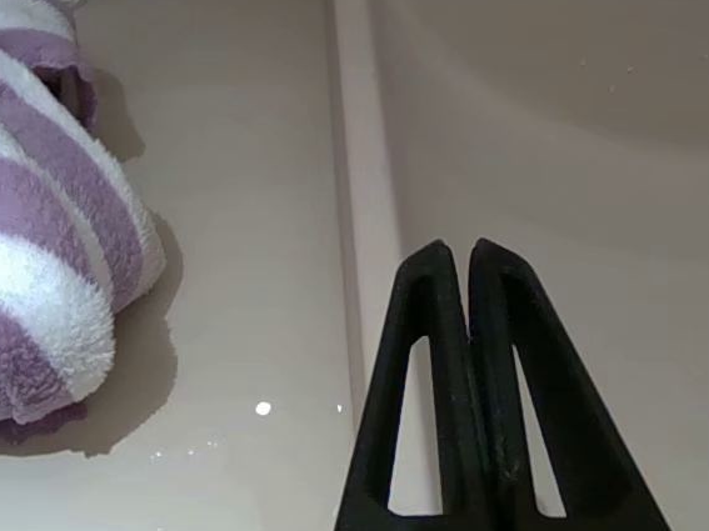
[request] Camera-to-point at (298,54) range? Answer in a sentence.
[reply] It's about 451 millimeters away.
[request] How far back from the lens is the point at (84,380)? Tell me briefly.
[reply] Approximately 252 millimeters.
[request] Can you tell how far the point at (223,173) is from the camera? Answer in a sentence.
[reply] I'd say 388 millimeters.
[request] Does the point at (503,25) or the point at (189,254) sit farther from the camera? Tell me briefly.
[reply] The point at (503,25).
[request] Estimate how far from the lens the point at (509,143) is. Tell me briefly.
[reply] Looks like 437 millimeters.
